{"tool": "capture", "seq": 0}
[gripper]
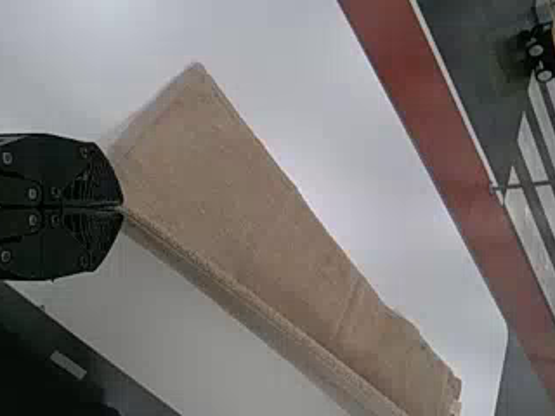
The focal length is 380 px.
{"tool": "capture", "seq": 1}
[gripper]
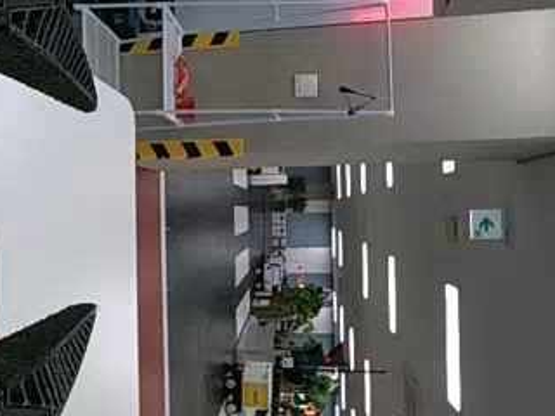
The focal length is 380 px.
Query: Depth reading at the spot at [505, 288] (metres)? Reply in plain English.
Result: The distance from the camera to the spot at [505, 288] comes out to 3.084m.
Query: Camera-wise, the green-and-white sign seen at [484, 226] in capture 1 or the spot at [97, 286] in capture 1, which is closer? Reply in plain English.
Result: Between the green-and-white sign seen at [484, 226] in capture 1 and the spot at [97, 286] in capture 1, the one more in the foreground is the spot at [97, 286] in capture 1.
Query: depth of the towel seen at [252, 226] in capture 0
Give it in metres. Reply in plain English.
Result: The estimated depth of the towel seen at [252, 226] in capture 0 from the camera is 0.445m.
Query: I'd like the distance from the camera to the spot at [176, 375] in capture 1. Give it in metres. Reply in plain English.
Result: The estimated depth of the spot at [176, 375] in capture 1 from the camera is 3.497m.
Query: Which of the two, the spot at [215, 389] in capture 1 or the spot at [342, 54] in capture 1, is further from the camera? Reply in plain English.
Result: Comparing how far the spot at [215, 389] in capture 1 and the spot at [342, 54] in capture 1 are from the camera, the farther is the spot at [215, 389] in capture 1.
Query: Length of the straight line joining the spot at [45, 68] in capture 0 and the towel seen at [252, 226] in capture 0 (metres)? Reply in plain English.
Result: The straight-line distance between the spot at [45, 68] in capture 0 and the towel seen at [252, 226] in capture 0 is 0.262m.
